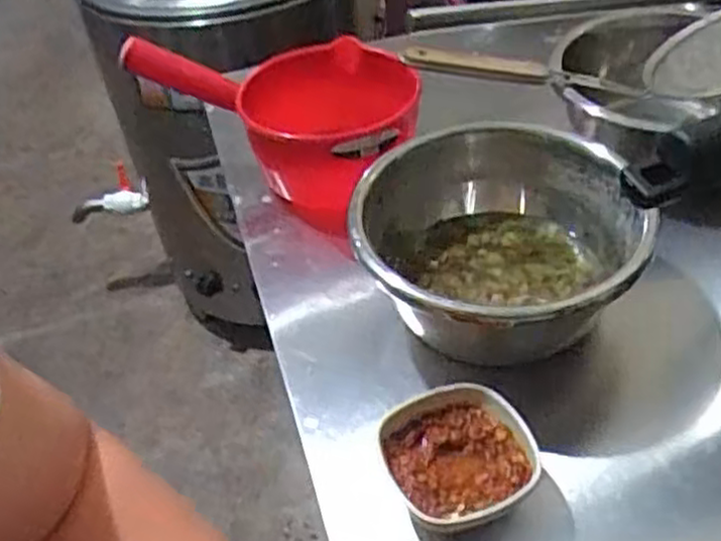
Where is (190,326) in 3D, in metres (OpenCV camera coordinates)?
(-0.389, 0.128, 1.790)

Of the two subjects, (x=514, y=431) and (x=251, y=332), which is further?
(x=251, y=332)

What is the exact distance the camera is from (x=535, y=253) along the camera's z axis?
0.69m

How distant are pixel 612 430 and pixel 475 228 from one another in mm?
217

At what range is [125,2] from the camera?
1.16 meters

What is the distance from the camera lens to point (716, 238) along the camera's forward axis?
2.320ft

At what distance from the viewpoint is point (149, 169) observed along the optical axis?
59.54 inches

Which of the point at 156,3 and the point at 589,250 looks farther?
the point at 156,3

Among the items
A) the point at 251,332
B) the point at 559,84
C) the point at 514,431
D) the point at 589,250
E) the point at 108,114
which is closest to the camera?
the point at 514,431

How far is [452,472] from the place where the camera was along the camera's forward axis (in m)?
0.54

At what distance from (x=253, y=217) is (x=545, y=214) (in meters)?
0.30

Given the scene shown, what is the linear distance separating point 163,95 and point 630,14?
738mm

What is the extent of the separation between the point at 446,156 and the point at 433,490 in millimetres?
303

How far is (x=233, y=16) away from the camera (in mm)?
1120

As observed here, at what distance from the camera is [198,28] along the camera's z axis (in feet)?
3.83

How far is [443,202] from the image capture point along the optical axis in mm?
715

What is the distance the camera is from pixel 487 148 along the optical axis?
699 mm

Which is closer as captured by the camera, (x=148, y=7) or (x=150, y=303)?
(x=148, y=7)

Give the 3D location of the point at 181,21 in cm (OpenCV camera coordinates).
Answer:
(-25.6, -35.5, 112.0)

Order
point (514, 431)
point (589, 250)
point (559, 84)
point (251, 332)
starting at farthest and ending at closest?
point (251, 332)
point (559, 84)
point (589, 250)
point (514, 431)

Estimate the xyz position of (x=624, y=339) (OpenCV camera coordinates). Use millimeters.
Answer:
(268, 70, 789)

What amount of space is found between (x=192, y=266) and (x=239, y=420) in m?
0.35

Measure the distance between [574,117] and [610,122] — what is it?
6.0 cm
